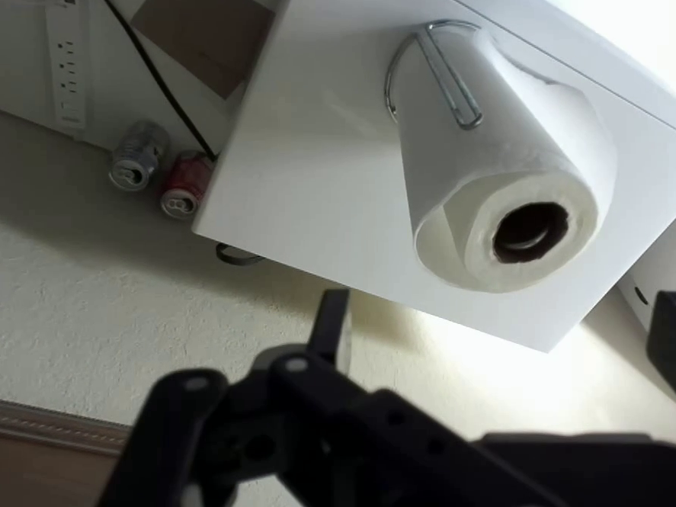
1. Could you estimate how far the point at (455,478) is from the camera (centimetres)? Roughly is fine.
8
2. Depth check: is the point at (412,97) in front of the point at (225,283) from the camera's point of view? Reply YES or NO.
YES
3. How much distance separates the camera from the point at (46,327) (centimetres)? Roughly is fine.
63
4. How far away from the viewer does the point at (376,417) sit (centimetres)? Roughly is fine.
9
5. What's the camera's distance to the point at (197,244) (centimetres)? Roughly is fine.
83
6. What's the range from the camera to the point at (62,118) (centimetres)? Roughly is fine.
85
